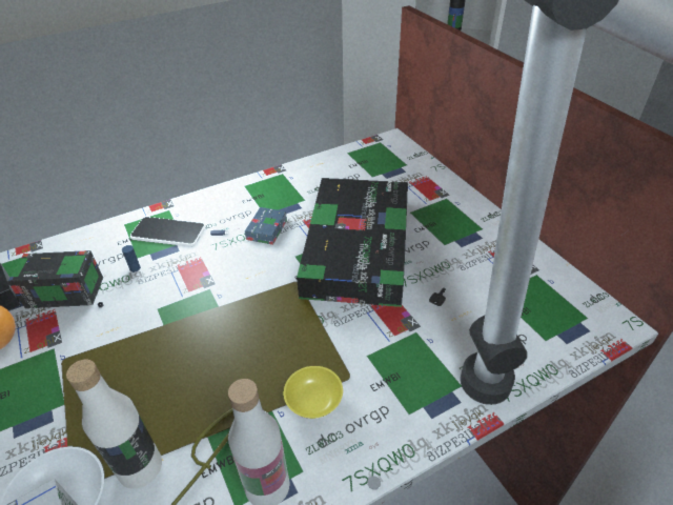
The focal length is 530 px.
Quick one: the box near (56, 279) nearer the lens than pixel (90, 230)?
(A) Yes
(B) No
=> A
what is distance of pixel (470, 224) to the camera
(A) 632 millimeters
(B) 210 millimeters
(C) 1096 millimeters
(D) 364 millimeters
=> C
Which of pixel (391, 182) and pixel (146, 477) is the camera farther from?
(A) pixel (391, 182)
(B) pixel (146, 477)
=> A
Find the depth of pixel (349, 222).
(A) 1017 millimeters
(B) 563 millimeters
=> A
Distance of pixel (567, 273) from the lens?
(A) 381 millimeters
(B) 613 millimeters
(C) 987 millimeters
=> C
distance camera pixel (566, 45)
(A) 261 millimeters
(B) 429 millimeters
=> B
